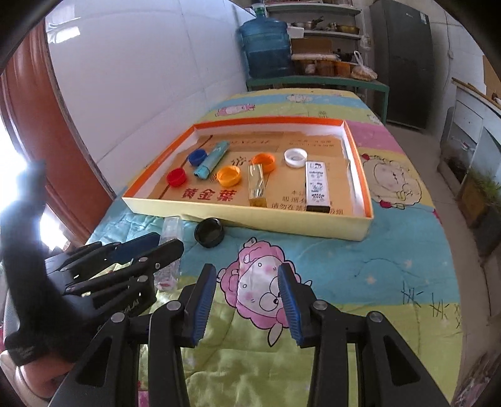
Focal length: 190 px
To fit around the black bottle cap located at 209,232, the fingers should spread 3.1 cm.
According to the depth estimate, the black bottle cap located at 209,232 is 19.8 cm from the camera.
